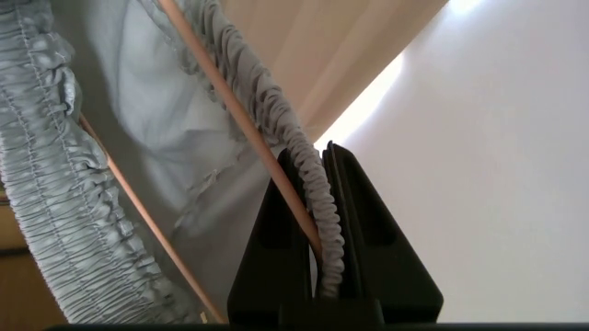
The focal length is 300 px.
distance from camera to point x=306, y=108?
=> It's about 1344 mm away.
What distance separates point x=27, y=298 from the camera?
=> Maybe 845 mm.
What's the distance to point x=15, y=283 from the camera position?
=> Close to 848 mm.
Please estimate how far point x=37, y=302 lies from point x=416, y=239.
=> Estimated: 1162 mm.
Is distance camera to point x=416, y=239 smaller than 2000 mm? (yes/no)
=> Yes.
